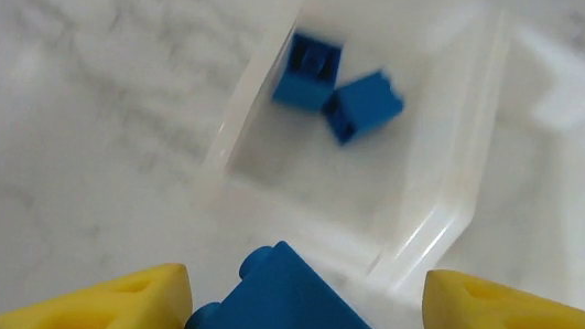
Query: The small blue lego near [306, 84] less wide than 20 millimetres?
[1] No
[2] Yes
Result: 1
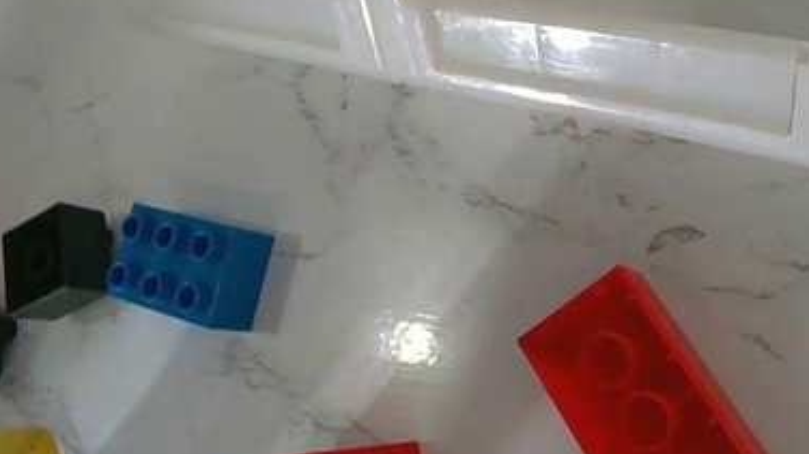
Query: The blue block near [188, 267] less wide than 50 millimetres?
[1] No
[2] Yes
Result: 2
